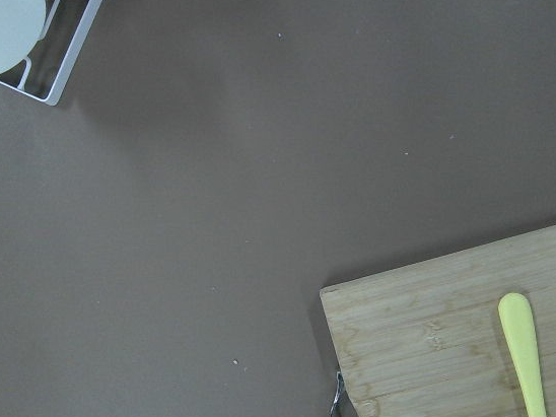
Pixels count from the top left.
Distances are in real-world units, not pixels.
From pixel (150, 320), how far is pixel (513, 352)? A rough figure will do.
27 cm
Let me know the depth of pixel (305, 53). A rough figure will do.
37 cm
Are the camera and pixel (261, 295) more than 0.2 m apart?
yes
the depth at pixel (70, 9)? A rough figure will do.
38 cm
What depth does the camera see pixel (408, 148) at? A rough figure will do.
37 cm
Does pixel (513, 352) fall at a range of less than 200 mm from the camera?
no
